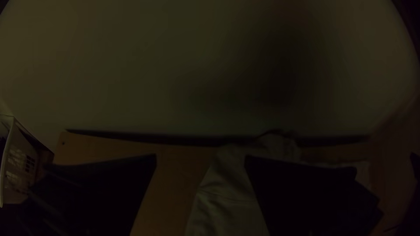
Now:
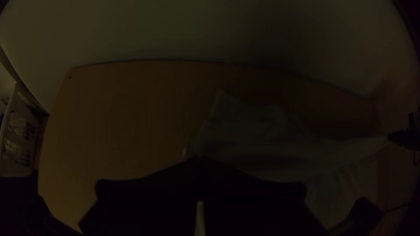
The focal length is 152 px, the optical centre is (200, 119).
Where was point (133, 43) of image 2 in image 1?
[117, 121]
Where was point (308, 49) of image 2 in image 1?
[309, 118]
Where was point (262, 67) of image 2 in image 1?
[256, 140]
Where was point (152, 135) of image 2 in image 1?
[143, 221]
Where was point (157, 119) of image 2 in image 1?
[147, 207]
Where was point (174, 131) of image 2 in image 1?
[162, 220]
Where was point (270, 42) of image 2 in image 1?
[266, 119]
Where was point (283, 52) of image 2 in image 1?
[280, 125]
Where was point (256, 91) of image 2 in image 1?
[245, 175]
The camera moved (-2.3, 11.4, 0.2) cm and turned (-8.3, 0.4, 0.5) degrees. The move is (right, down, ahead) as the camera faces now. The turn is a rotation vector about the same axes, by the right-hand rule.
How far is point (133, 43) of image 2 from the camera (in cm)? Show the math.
Same point in image 1: (117, 121)
Lens distortion: too large to triangulate
Depth ~ 23.7 cm
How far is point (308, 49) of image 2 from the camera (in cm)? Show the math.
Same point in image 1: (309, 118)
Lens distortion: too large to triangulate
Depth ~ 24.0 cm
